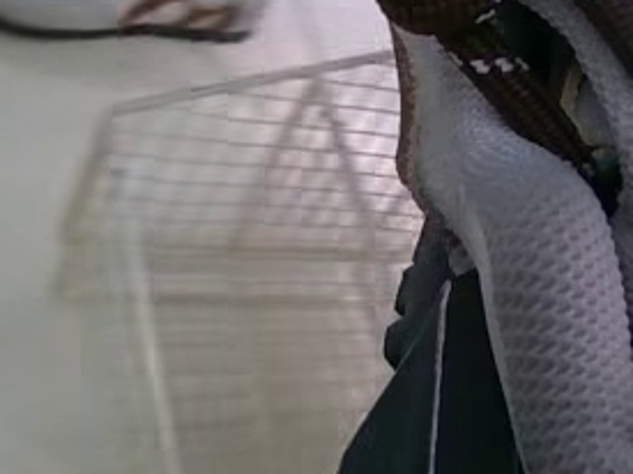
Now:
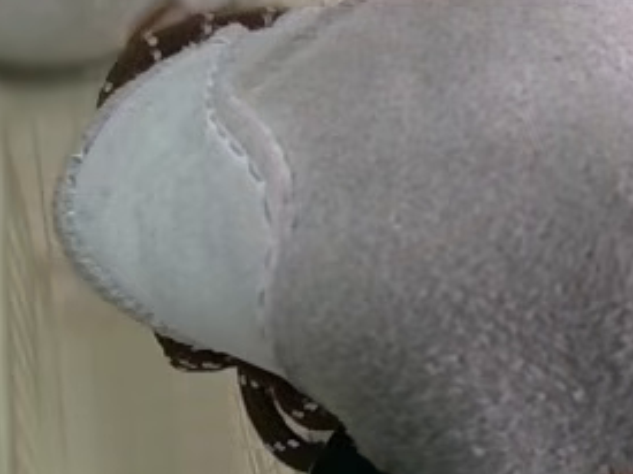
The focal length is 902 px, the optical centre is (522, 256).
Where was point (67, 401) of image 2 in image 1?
[61, 374]
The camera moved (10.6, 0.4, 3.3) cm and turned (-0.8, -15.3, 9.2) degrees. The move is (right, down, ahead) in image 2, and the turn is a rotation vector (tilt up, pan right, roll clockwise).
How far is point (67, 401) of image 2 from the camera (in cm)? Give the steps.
Match in image 1: (61, 374)
Lens distortion: small
With the camera's turn undone = (61, 374) rotated by (0.8, 15.3, -9.2) degrees = (355, 399)
Parallax in x = 355 − 67 = 288 px
Pixels from centre = 355 − 522 = -167 px
Depth = (focal length × move right − pixels from centre × move ahead) ÷ parallax = (902 × 10.6 − (-167) × 3.3) ÷ 288 = (9561.2 − (-551.1)) ÷ 288 = 10112.3 ÷ 288 = 35.1 cm
